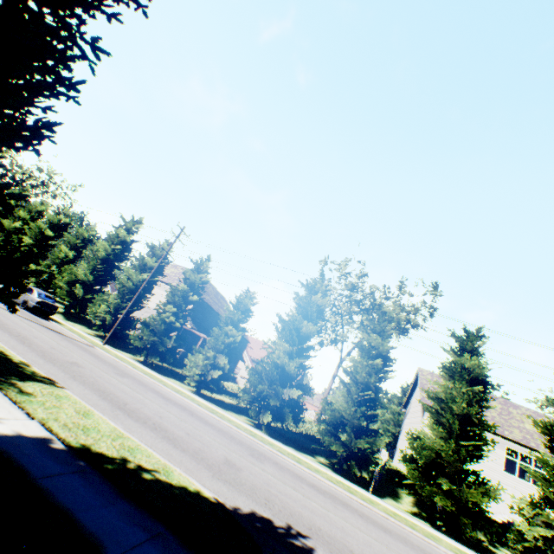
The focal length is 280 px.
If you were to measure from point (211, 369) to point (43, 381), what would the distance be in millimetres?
14027

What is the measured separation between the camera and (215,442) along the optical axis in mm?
10352

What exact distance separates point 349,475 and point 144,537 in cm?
1786

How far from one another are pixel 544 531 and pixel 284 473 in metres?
13.8

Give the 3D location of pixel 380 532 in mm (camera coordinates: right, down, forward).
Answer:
(3483, 8614, 9328)

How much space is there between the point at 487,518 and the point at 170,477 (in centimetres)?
1803

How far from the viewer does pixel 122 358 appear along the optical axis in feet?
63.2

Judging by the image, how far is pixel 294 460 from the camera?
13773 mm

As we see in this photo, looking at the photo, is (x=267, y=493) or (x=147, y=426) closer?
(x=267, y=493)

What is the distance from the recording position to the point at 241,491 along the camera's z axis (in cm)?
707

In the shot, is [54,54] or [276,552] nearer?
[54,54]

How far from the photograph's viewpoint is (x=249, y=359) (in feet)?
185

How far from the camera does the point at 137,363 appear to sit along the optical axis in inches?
802

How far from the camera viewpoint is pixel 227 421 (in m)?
15.3

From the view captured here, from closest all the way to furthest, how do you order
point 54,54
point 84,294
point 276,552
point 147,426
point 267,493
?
point 54,54
point 276,552
point 267,493
point 147,426
point 84,294

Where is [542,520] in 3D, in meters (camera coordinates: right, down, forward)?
(13.44, 12.34, 14.03)

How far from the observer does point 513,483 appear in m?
22.0

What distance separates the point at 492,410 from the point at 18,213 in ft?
188

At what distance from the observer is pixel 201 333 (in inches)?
1211

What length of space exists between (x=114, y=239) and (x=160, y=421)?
25.3 metres

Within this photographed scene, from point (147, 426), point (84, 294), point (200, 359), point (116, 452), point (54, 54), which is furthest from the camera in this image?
point (84, 294)

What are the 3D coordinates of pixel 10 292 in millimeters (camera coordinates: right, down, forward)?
(-3174, 181, 3303)

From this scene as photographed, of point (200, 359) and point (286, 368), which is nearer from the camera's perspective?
point (286, 368)
